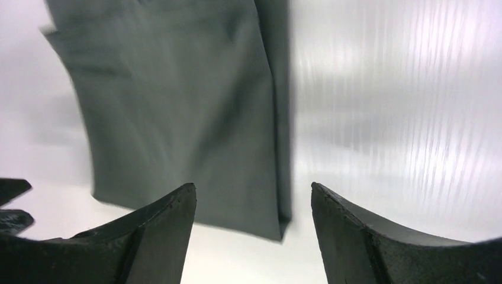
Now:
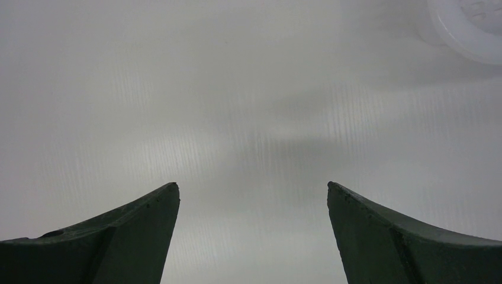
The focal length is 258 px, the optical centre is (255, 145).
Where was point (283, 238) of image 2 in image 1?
hidden
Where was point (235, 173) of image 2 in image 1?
[291, 125]
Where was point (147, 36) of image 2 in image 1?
out of view
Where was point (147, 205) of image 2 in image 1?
on the gripper
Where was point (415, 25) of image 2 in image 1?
out of view
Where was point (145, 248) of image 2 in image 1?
on the gripper
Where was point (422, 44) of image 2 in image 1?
out of view
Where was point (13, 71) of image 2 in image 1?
out of view
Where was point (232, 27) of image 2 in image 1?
out of view
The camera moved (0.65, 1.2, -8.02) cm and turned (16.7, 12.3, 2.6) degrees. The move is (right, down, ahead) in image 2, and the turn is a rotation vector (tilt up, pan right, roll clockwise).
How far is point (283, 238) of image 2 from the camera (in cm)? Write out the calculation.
In image 1: hidden, so can't triangulate
Depth ~ 26.4 cm
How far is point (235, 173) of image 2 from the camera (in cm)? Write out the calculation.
In image 1: (291, 125)
Lens distortion: small
Corrected for the turn = (291, 125) rotated by (-16.7, -12.3, -2.6) degrees = (236, 201)
Parallax in y = 201 - 173 = 28 px
Pixels from centre = 201 - 145 = 56 px
Depth = (focal length * move down - pixels from centre * move ahead) / parallax = (258 * 1.2 - 56 * (-8.02)) / 28 = (309.6 - (-449.12)) / 28 = 758.72 / 28 = 27.1 cm
